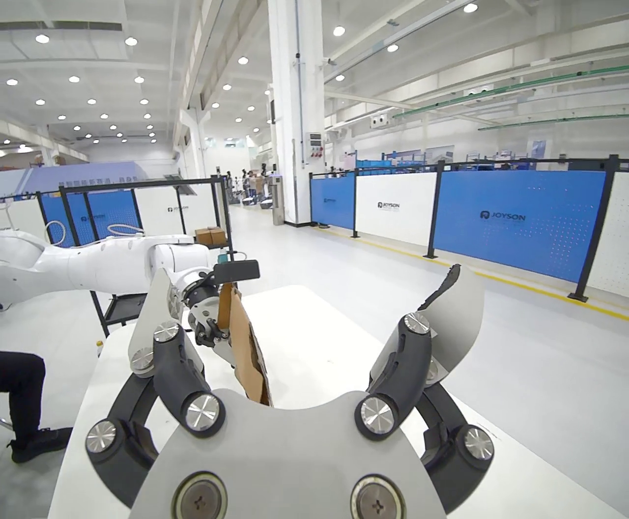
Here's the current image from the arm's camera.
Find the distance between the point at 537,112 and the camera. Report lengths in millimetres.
3041 millimetres.
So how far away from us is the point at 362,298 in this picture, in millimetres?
Close to 2015 millimetres.
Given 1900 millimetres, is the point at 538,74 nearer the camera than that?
No.
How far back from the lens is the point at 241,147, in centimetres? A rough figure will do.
The depth is 490 centimetres.
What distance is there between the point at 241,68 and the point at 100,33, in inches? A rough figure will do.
Around 87 inches, point to point.
